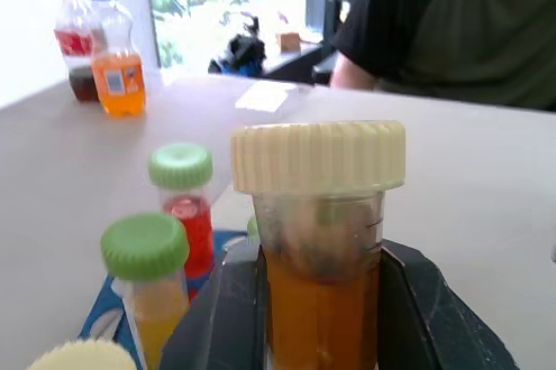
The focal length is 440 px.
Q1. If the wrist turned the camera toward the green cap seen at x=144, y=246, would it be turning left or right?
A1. Left

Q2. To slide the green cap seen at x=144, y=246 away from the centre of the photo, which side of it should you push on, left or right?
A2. Right

